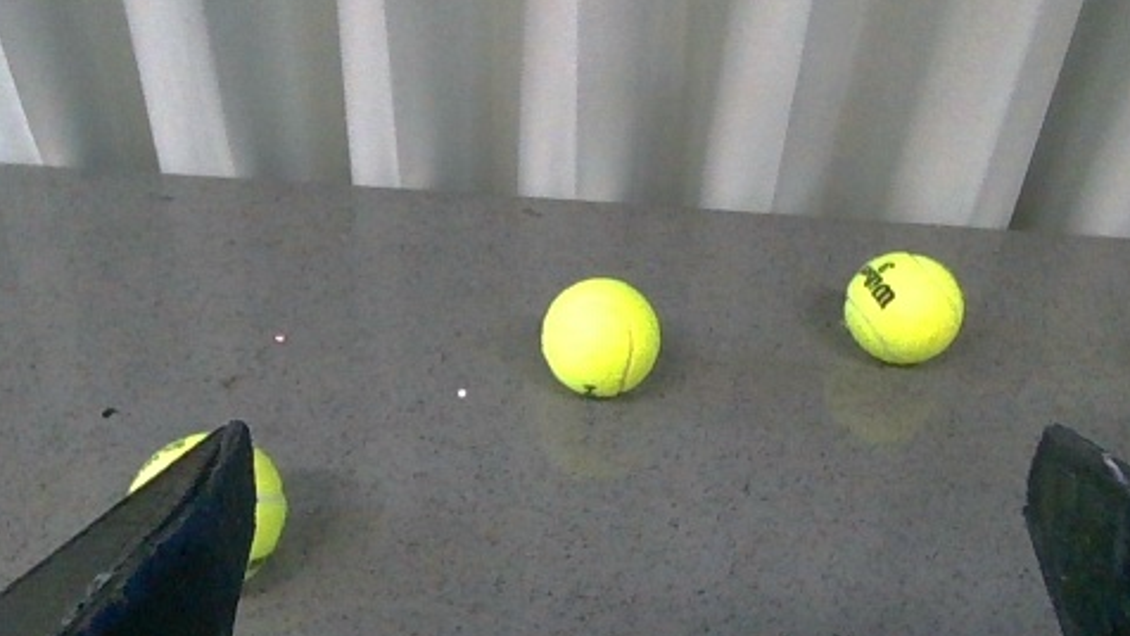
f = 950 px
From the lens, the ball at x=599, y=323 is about 52 centimeters away.
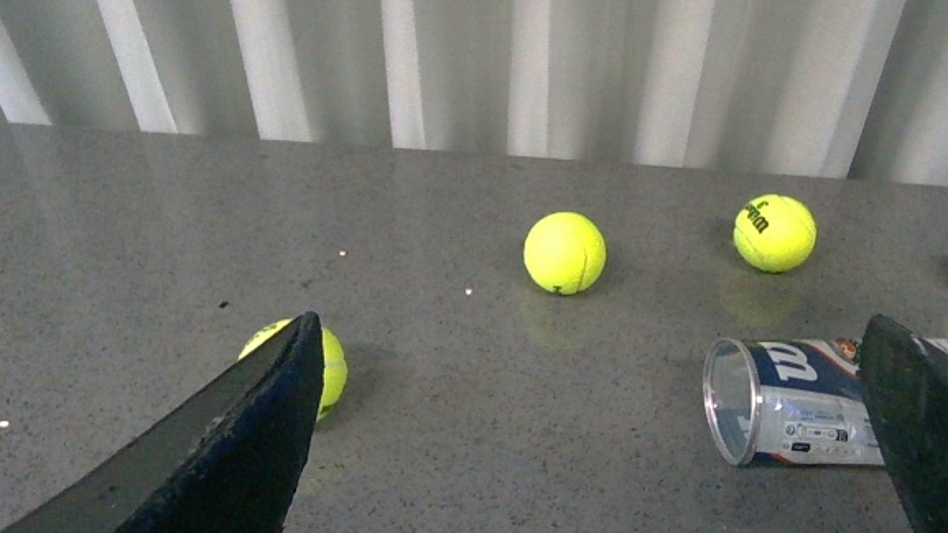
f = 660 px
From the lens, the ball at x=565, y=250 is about 52 centimeters away.
